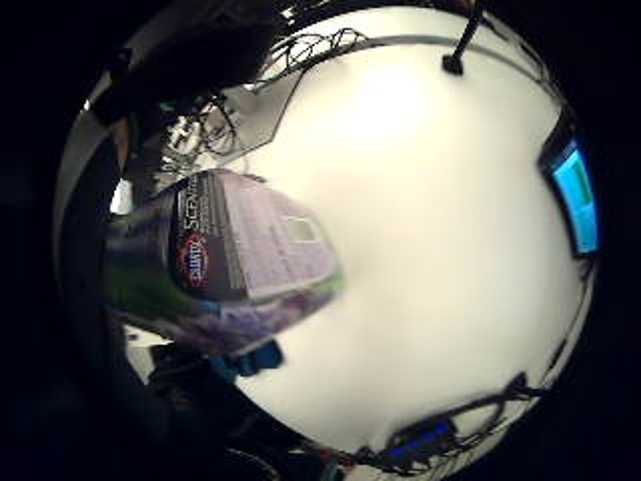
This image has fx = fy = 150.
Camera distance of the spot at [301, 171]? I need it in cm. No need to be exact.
18
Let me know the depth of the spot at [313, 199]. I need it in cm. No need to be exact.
17
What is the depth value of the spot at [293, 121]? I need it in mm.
204
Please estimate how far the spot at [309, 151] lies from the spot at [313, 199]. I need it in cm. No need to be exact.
7
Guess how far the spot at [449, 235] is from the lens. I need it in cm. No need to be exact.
11
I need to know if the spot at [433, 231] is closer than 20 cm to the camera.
yes
